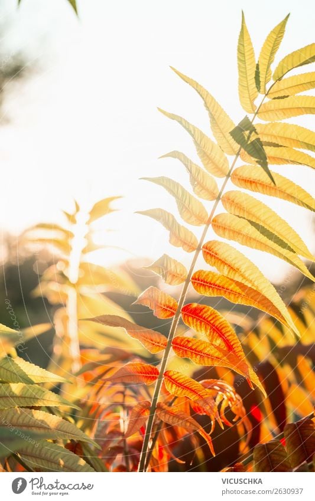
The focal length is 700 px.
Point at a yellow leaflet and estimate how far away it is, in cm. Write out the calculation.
Pixel: (246, 70)
Edge pixels: (242, 12), (249, 113)
Size in pixels = sqrt((249 - 242)**2 + (113 - 12)**2) = 101 px
Actual size ~ 9.5 cm
Depth = focal length * actual size / size in pixels = 700 * 9.5 / 101 = 65.8 cm
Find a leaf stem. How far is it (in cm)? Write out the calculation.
Pixel: (179, 308)
Edge pixels: (140, 471), (270, 87)
Size in pixels = sqrt((270 - 140)**2 + (471 - 87)**2) = 405 px
Actual size ~ 38.2 cm
Depth = focal length * actual size / size in pixels = 700 * 38.2 / 405 = 66.0 cm
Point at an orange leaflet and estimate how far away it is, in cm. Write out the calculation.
Pixel: (233, 292)
Edge pixels: (192, 275), (285, 319)
Size in pixels = sqrt((285 - 192)**2 + (319 - 275)**2) = 103 px
Actual size ~ 9.3 cm
Depth = focal length * actual size / size in pixels = 700 * 9.3 / 103 = 63.2 cm
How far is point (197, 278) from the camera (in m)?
0.655
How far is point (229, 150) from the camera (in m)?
0.666
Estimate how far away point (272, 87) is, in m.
0.659
